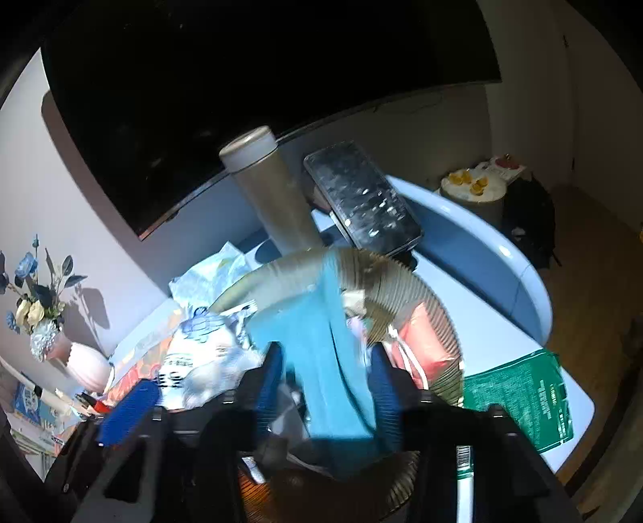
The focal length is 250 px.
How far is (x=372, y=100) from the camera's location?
0.34 meters

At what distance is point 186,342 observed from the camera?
15.8 cm

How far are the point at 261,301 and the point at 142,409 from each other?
19.6 cm

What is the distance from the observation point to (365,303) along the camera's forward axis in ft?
0.81

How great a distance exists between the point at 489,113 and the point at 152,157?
3.215 ft

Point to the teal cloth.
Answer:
[321,342]

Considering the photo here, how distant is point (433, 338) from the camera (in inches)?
6.41

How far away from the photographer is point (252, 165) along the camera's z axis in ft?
0.84

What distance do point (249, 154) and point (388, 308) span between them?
0.23 metres

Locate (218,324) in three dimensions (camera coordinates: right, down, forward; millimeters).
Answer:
(-84, 30, 180)

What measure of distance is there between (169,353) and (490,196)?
754mm

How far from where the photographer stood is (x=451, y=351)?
0.15 metres

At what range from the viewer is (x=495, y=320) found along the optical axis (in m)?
0.21

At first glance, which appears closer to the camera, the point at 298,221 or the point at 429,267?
the point at 429,267

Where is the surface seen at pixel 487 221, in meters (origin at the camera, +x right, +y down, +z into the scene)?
(0.477, -0.186, 0.595)

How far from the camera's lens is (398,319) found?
229mm

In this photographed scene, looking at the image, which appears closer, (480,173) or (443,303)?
(443,303)

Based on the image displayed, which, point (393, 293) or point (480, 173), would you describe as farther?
point (480, 173)
